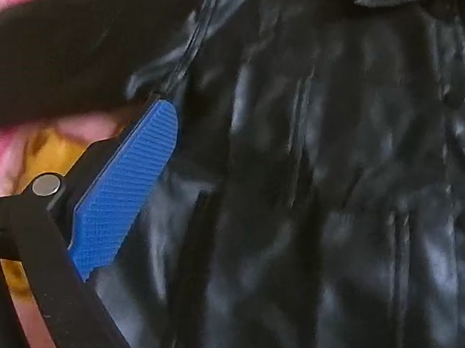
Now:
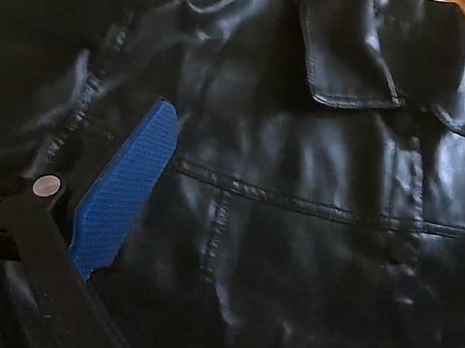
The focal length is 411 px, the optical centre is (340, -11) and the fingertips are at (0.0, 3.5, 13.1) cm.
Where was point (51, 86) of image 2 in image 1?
[173, 36]
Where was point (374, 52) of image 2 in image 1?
out of view
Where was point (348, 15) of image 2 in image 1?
out of view
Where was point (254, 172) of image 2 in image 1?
[326, 61]
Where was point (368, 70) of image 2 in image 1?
out of view
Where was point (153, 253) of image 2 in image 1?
[256, 126]
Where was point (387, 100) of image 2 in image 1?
out of view
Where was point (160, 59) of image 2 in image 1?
[244, 6]
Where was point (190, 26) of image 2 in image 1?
out of view
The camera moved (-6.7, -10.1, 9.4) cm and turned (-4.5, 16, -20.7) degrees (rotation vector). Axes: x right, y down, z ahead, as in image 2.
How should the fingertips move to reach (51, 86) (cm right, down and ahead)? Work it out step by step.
In image 1: (173, 36)
Lens distortion: too large to triangulate
Depth ~ 17.4 cm
Right of the camera ~ -15.3 cm
Down from the camera ~ 5.2 cm
Offset = (right, down, depth) - fingertips = (-15.3, 5.2, 17.4) - (0.0, 3.5, 13.1) = (-15.3, 1.7, 4.3) cm
Between the fingers? no
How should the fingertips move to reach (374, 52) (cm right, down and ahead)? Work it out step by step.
In image 1: out of view, so can't triangulate
Depth ~ 31.0 cm
Right of the camera = (x - centre x) * depth / focal length = (374 - 340) * 31.0 / 411 = 2.6 cm
Down from the camera = (y - centre y) * depth / focal length = (52 - (-11)) * 31.0 / 411 = 4.8 cm
Offset = (right, down, depth) - fingertips = (2.6, 4.8, 31.0) - (0.0, 3.5, 13.1) = (2.6, 1.3, 17.9) cm
Between the fingers? no
